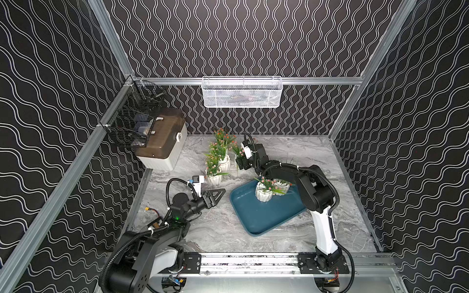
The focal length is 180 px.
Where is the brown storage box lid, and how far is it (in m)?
(171, 120), 1.011 m
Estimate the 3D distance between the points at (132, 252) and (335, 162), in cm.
109.2
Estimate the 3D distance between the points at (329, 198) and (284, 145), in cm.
62.3
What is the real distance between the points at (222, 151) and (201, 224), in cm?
37.8
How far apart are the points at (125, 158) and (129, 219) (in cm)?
31.3
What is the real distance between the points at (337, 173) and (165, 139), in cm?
96.5
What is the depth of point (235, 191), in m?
0.89
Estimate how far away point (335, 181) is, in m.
1.01
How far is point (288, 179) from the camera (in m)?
0.66
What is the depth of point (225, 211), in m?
0.90
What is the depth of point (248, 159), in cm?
91.8
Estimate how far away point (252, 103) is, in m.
0.92
